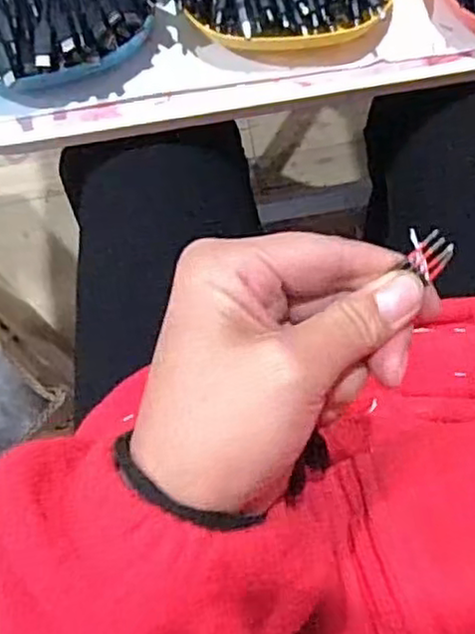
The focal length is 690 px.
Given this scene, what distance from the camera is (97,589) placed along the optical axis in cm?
20.0

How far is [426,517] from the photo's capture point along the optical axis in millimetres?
248

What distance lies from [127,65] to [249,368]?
293 millimetres

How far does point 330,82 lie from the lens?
1.368 ft

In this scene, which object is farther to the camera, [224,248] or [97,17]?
[97,17]

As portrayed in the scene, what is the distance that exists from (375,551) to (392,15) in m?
0.333

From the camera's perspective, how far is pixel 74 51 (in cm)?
39.0

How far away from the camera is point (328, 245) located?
9.00 inches

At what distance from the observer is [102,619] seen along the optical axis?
0.651 feet

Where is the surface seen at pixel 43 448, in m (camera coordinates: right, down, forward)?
(-0.063, 0.042, 0.240)

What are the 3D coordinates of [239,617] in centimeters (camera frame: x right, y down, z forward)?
(0.2, 8.8, 21.3)

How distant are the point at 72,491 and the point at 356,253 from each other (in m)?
0.117

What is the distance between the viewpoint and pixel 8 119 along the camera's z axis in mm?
437

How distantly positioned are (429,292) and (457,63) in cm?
24.7

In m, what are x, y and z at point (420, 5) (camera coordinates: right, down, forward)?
(0.118, -0.200, 0.425)

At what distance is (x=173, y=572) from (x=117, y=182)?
32.5 cm

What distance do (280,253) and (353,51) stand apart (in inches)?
9.97

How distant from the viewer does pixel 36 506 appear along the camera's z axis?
8.44 inches

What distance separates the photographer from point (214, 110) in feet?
1.410
